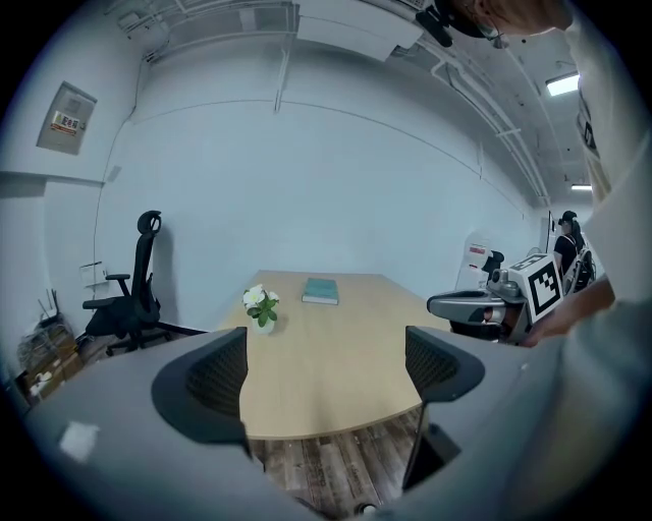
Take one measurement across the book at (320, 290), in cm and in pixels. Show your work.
True span ≈ 15.7 cm
Edges: (304, 289), (337, 292)
Span in the image = √((337 − 304)² + (292 − 289)²) = 33 px
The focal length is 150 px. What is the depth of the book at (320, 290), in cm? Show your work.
Distance = focal length × true span / span in the image = 150 × 15.7 / 33 = 71.4 cm
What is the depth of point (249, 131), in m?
0.873
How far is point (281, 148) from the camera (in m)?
0.955
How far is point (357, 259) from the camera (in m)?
1.248
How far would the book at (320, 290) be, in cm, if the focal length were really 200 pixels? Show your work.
Distance = focal length × true span / span in the image = 200 × 15.7 / 33 = 95.2 cm
